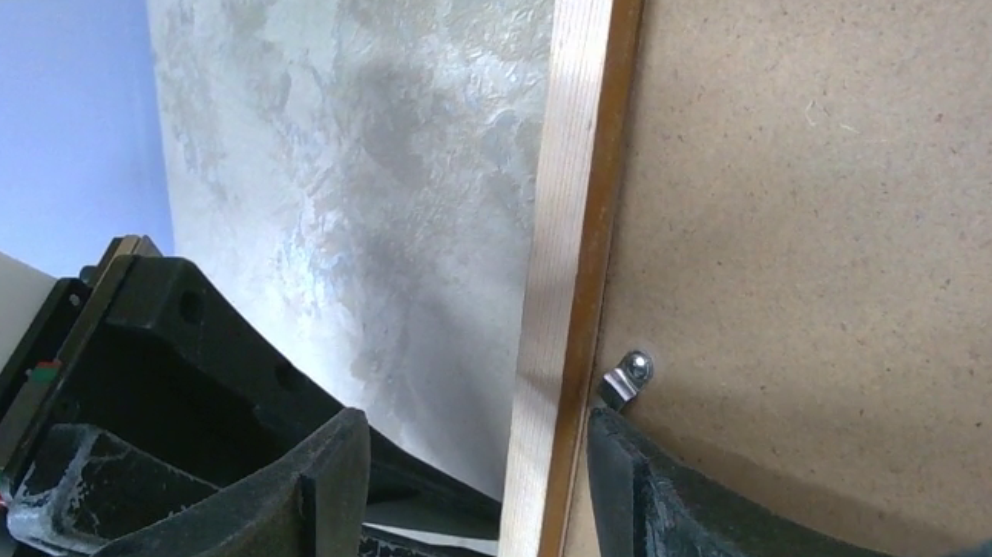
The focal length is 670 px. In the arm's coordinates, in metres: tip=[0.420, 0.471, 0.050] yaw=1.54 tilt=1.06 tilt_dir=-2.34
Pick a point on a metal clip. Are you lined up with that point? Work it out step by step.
Metal clip: pixel (627, 375)
Going straight down, the gripper lands at: (529, 409)
Offset right in the image ~ 0.022 m
Offset up in the image ~ 0.013 m
Image right, in the arm's axes = (cos(yaw), sin(yaw)) = (cos(1.54), sin(1.54)) = (0.031, 1.000)
Image up, in the arm's axes = (-sin(yaw), cos(yaw)) = (-1.000, 0.031)
Move = offset right * image right + offset up * image up = 0.022 * (0.031, 1.000) + 0.013 * (-1.000, 0.031) = (-0.012, 0.022) m
Target = tip + move = (0.420, 0.471) + (-0.012, 0.022) = (0.408, 0.493) m
Distance to move = sqrt((-0.012)**2 + 0.022**2) = 0.025 m
Lined up (within 0.02 m)? 0.025 >= 0.02, so no
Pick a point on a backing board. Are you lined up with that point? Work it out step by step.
Backing board: pixel (899, 206)
Going straight down, the gripper lands at: (529, 409)
Offset right in the image ~ 0.070 m
Offset up in the image ~ 0.050 m
Image right, in the arm's axes = (cos(yaw), sin(yaw)) = (cos(1.54), sin(1.54)) = (0.031, 1.000)
Image up, in the arm's axes = (-sin(yaw), cos(yaw)) = (-1.000, 0.031)
Move = offset right * image right + offset up * image up = 0.070 * (0.031, 1.000) + 0.050 * (-1.000, 0.031) = (-0.048, 0.072) m
Target = tip + move = (0.420, 0.471) + (-0.048, 0.072) = (0.372, 0.543) m
Distance to move = sqrt((-0.048)**2 + 0.072**2) = 0.087 m
Lined up (within 0.02 m)? 0.087 >= 0.02, so no
